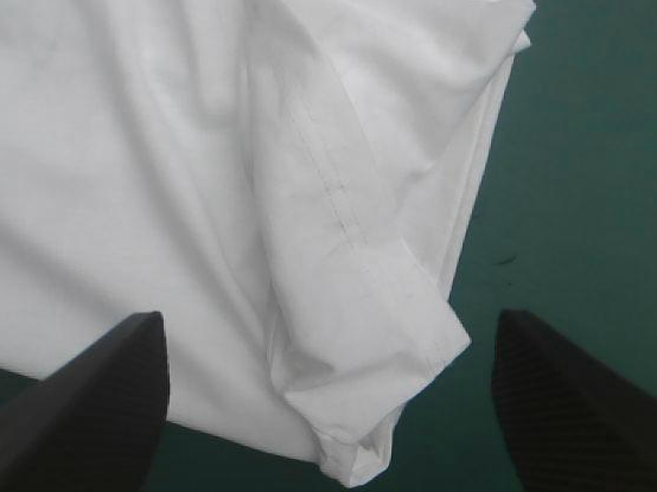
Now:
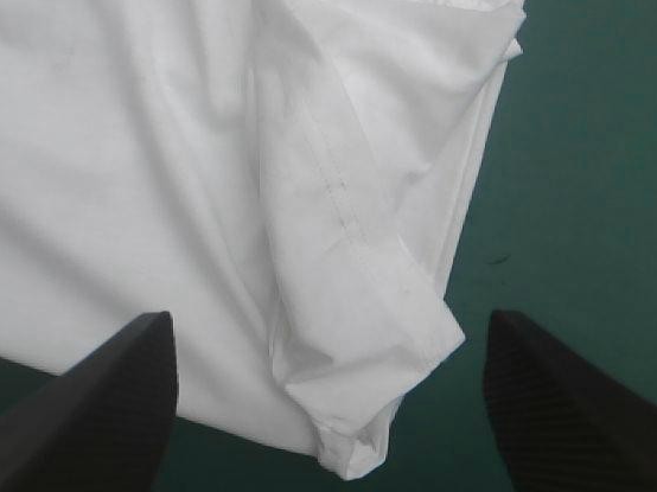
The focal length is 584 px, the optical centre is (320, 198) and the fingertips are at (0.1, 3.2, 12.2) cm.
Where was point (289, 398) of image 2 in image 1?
[289, 407]
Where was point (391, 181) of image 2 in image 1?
[393, 182]
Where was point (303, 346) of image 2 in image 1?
[302, 355]
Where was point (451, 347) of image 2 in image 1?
[456, 351]
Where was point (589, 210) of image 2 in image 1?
[600, 209]
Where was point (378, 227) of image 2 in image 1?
[380, 229]
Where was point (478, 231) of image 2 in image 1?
[484, 230]
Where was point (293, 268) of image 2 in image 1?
[291, 274]
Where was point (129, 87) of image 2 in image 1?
[115, 83]
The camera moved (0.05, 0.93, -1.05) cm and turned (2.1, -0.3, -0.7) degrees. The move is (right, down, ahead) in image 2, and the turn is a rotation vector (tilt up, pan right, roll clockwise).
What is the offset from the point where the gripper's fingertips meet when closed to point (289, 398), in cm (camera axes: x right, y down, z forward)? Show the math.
Match in image 1: (289, 407)
Lens distortion: small
With the camera's turn undone = (289, 407) rotated by (-2.1, 0.3, 0.7) degrees = (289, 431)
Shift in y = 431 − 398 = 33 px
Pixels from centre = 431 − 198 = 233 px
Depth = (focal length × move down − pixels from centre × move ahead) / shift = (584 × 0.93 − 233 × (-1.05)) / 33 = (543.12 − (-244.65)) / 33 = 787.77 / 33 = 23.9 cm
Right of the camera = (x − centre x) × depth / focal length = (289 − 320) × 23.9 / 584 = -1.3 cm
Down from the camera = (y − centre y) × depth / focal length = (398 − 198) × 23.9 / 584 = 8.2 cm
From the fingertips = (right, down, depth) − fingertips = (-1.3, 8.2, 23.9) − (0.1, 3.2, 12.2) = (-1.4, 5.0, 11.7) cm
Between the fingers? no
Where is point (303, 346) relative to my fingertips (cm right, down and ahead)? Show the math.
Match in image 1: (302, 355)
Lens distortion: small
With the camera's turn undone = (302, 355) rotated by (-2.1, 0.3, 0.7) degrees = (303, 378)
Shift in y = 378 − 346 = 32 px
Pixels from centre = 378 − 198 = 180 px
Depth = (focal length × move down − pixels from centre × move ahead) / shift = (584 × 0.93 − 180 × (-1.05)) / 32 = (543.12 − (-189)) / 32 = 732.12 / 32 = 22.9 cm
Right of the camera = (x − centre x) × depth / focal length = (303 − 320) × 22.9 / 584 = -0.7 cm
Down from the camera = (y − centre y) × depth / focal length = (346 − 198) × 22.9 / 584 = 5.8 cm
From the fingertips = (right, down, depth) − fingertips = (-0.7, 5.8, 22.9) − (0.1, 3.2, 12.2) = (-0.8, 2.6, 10.7) cm
Between the fingers? no
